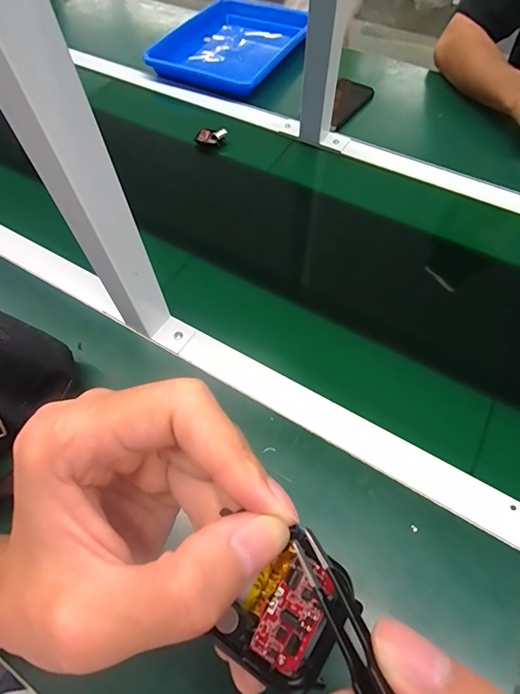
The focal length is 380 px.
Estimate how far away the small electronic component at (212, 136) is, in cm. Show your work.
Edges: (195, 136), (226, 136)
Real size ≈ 5.2 cm
Apparent size = 226 - 195 = 31 px
Depth = focal length · real size / apparent size = 380 · 5.2 / 31 = 63.7 cm
